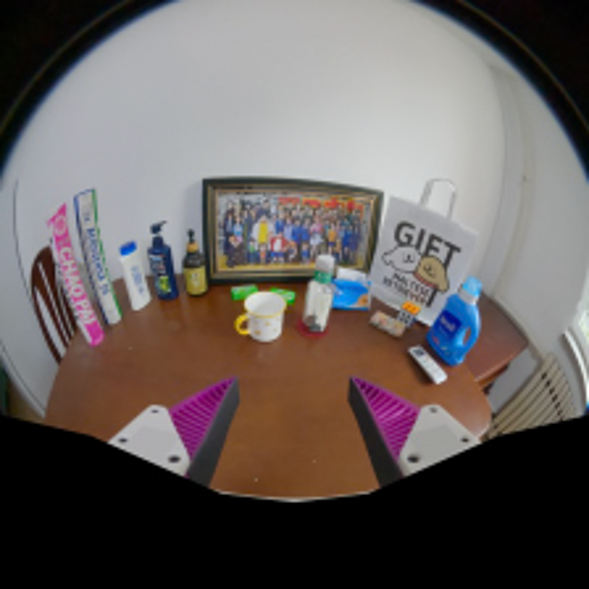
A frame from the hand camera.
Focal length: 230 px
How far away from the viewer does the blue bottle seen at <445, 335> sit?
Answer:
about 52 centimeters
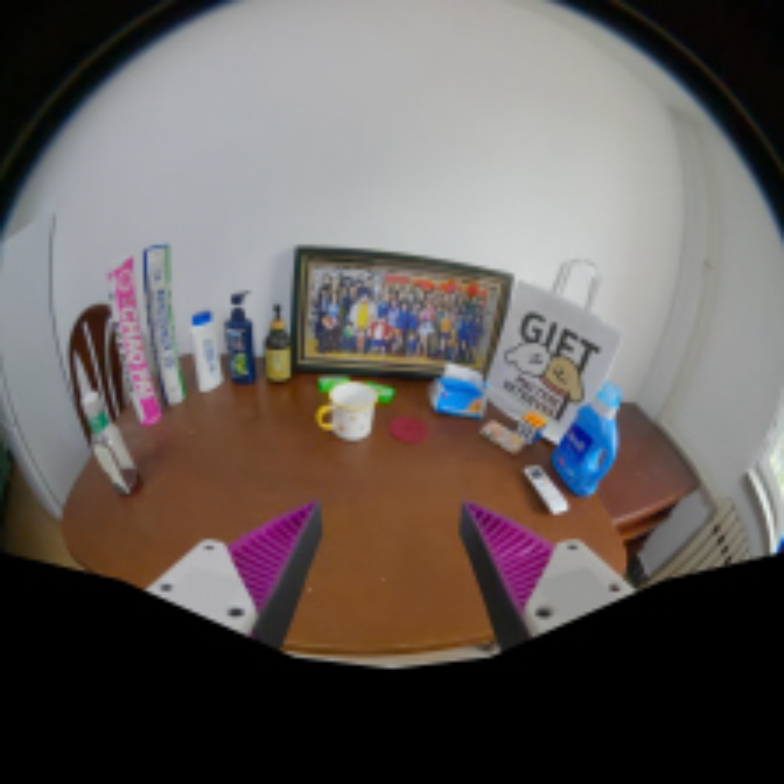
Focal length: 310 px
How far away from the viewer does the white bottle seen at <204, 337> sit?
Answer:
about 62 centimeters
